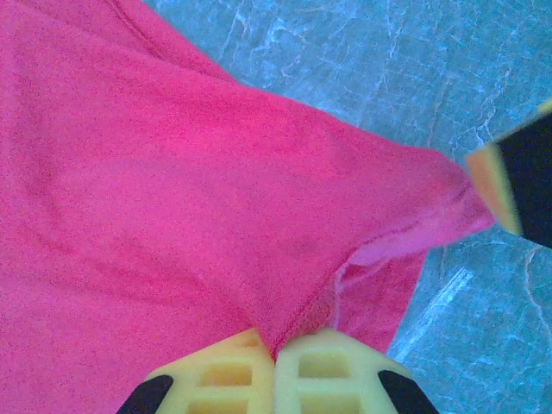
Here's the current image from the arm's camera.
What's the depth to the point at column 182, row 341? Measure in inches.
8.9

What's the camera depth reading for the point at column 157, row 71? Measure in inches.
9.7

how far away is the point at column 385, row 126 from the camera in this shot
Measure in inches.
9.9

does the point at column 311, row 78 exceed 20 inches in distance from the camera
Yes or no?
No

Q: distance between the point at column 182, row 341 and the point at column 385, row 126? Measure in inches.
8.3

